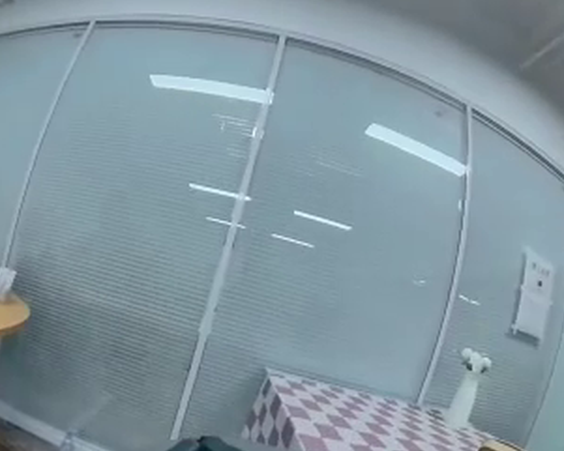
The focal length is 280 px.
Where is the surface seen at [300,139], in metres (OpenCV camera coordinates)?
(0.092, -0.393, 1.347)

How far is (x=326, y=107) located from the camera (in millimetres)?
1411

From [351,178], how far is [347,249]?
32.4 centimetres

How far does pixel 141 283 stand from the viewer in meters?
1.075

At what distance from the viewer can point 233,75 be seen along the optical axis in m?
1.366

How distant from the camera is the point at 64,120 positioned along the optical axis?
117.1 centimetres

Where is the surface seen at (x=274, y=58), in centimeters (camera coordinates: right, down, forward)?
(-0.1, -84.7, 142.6)

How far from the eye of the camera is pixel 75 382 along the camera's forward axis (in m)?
0.909

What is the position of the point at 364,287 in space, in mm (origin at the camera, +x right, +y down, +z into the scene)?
(367, 258, 1255)

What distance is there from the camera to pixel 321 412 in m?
0.736

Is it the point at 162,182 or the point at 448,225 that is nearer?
the point at 162,182

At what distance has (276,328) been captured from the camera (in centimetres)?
114.6

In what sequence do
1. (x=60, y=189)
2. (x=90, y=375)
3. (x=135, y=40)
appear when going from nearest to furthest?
(x=90, y=375)
(x=60, y=189)
(x=135, y=40)

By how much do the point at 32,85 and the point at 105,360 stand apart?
1599 millimetres

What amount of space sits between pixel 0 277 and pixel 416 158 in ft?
6.331

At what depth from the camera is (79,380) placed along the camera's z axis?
91.6cm

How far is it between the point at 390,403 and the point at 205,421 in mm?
811

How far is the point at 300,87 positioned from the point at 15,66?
1.665m

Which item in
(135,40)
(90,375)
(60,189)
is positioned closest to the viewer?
(90,375)

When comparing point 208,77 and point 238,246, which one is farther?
point 208,77

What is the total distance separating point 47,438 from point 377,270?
5.922 ft

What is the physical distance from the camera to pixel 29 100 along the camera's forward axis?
1.160 metres

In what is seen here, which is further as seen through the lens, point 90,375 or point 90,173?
point 90,173
